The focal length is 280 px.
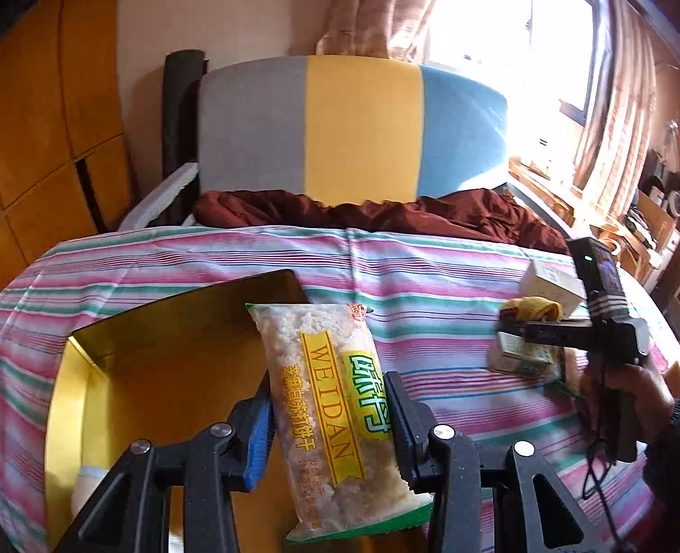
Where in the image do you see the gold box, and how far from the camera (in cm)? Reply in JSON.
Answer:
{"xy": [151, 372], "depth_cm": 23.0}

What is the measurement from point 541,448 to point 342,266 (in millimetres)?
331

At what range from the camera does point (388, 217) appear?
0.465 meters

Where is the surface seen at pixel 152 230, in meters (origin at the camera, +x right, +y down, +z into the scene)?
(-0.347, -0.094, 0.433)

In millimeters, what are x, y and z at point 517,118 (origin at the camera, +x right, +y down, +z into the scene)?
(883, -813, 1023)

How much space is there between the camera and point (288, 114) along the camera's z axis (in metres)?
0.795

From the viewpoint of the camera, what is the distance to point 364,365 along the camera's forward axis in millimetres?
107

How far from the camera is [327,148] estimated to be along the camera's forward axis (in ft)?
2.806

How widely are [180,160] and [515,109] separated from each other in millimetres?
1502

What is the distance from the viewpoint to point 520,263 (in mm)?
435

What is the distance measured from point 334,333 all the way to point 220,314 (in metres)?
0.206

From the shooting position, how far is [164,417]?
0.196m

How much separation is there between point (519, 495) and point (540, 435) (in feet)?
0.788

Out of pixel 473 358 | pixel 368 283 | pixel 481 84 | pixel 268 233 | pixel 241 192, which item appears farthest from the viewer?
pixel 481 84

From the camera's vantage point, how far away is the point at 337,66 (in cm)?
73.1

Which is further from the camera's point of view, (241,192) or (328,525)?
(241,192)

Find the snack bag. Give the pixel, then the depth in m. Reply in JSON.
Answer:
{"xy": [333, 395], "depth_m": 0.098}

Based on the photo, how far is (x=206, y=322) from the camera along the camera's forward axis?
277 millimetres

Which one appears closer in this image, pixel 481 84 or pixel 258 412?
pixel 258 412
